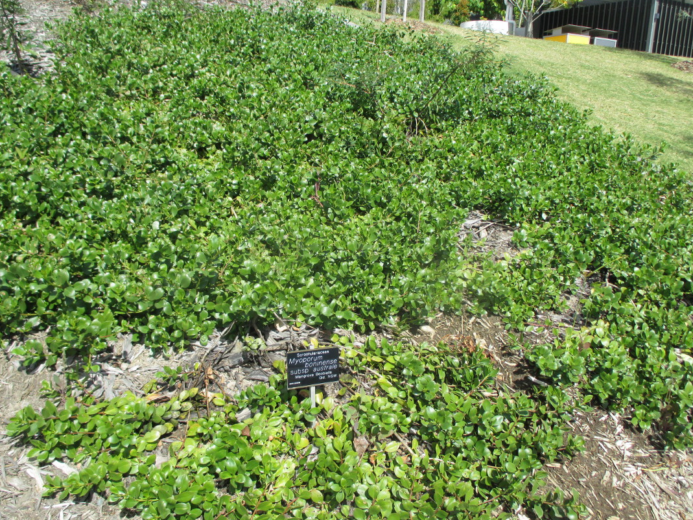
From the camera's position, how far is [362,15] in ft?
38.4

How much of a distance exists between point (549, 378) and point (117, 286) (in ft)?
7.82

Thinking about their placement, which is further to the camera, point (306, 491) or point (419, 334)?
point (419, 334)

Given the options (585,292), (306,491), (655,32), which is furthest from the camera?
(655,32)

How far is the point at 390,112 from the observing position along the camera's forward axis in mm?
5078

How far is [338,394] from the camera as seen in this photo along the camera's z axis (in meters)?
2.62

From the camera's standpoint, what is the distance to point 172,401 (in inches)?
94.1

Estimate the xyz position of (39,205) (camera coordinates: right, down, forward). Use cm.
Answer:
(-199, -35, 326)

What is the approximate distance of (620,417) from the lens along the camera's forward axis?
278cm

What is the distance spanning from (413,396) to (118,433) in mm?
1395

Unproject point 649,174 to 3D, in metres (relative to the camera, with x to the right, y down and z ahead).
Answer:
(2.93, -0.83, 4.97)

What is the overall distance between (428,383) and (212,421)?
41.3 inches

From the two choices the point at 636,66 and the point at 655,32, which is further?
the point at 655,32

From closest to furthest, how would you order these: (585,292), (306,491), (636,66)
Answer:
(306,491) → (585,292) → (636,66)

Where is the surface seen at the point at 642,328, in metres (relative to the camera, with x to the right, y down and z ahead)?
(1.75, 0.40, 3.03)

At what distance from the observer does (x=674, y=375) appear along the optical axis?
2758 millimetres

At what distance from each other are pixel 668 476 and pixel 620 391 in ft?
1.46

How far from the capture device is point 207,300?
9.11 feet

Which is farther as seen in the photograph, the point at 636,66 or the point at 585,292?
the point at 636,66

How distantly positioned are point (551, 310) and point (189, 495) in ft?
8.02

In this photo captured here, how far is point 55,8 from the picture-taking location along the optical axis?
7035 millimetres

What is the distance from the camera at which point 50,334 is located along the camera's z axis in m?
2.52

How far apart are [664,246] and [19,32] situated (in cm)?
650
